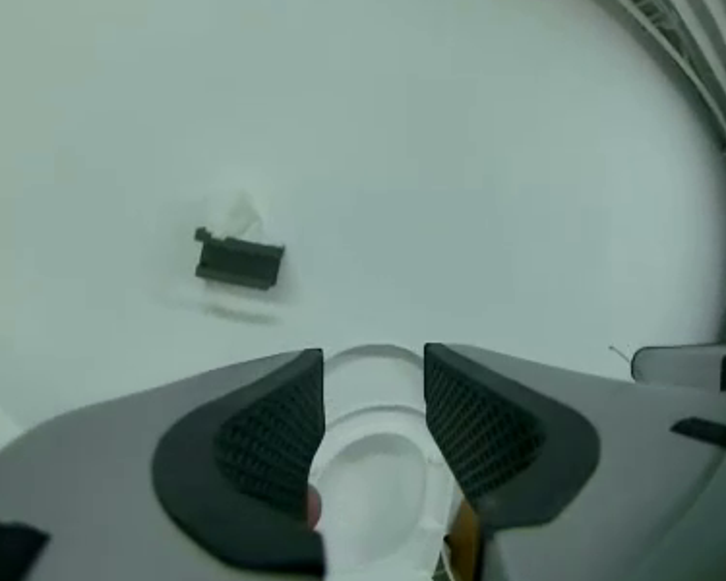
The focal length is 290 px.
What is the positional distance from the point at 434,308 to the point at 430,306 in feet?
0.041

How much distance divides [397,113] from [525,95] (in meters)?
0.431

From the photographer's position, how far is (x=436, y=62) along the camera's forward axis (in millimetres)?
568

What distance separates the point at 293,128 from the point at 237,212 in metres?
0.215

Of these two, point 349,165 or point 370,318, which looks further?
point 370,318

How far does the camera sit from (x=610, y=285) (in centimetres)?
93.3

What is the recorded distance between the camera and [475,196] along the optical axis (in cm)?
68.5

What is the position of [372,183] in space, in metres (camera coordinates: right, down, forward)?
(0.021, -0.234, 0.610)

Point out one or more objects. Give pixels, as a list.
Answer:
- toilet (374, 485)

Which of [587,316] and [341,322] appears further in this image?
[587,316]

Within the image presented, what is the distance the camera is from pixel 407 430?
0.579 metres

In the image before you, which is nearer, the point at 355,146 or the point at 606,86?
the point at 355,146

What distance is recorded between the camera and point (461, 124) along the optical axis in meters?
0.627

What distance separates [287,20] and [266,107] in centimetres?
22.3

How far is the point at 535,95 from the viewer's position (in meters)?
0.661

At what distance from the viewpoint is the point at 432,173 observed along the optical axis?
64.0cm

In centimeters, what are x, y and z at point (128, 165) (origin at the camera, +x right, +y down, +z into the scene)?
(-48.7, -22.7, 46.9)

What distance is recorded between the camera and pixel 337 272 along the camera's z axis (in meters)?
0.644
